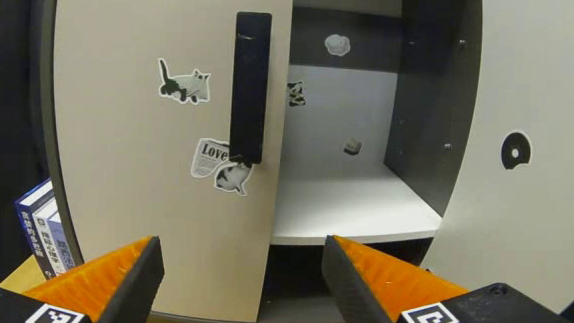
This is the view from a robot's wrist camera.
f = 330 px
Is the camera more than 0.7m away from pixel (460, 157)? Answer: No.
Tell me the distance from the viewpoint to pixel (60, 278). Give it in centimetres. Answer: ~9.2cm.
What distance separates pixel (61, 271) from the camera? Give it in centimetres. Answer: ~49.4cm.
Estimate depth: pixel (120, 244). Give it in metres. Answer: ~0.365m.
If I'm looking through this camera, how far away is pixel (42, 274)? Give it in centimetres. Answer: ~53.6cm.
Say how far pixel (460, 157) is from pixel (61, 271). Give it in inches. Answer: ~28.6in.
